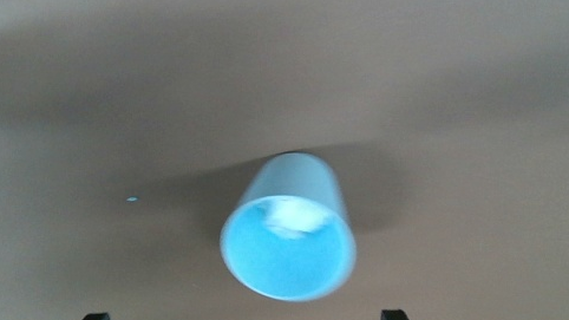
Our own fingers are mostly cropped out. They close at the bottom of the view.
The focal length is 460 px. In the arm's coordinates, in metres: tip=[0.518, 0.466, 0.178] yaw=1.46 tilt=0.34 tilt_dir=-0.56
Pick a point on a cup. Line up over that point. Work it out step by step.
Cup: at (288, 242)
Going straight down, the gripper lands at: (299, 130)
Gap right in the image ~ -0.002 m
Gap up in the image ~ -0.063 m
Image right, in the arm's axes = (cos(yaw), sin(yaw)) = (cos(1.46), sin(1.46)) = (0.111, 0.994)
Image up, in the arm's axes = (-sin(yaw), cos(yaw)) = (-0.994, 0.111)
Move = gap right * image right + gap up * image up = -0.002 * (0.111, 0.994) + (-0.063) * (-0.994, 0.111) = (0.062, -0.009) m
Target = tip + move = (0.518, 0.466) + (0.062, -0.009) = (0.580, 0.457) m
Distance to move = sqrt(0.062**2 + (-0.009)**2) = 0.063 m
Lined up before moving (within 0.02 m)? 0.063 >= 0.02, so no
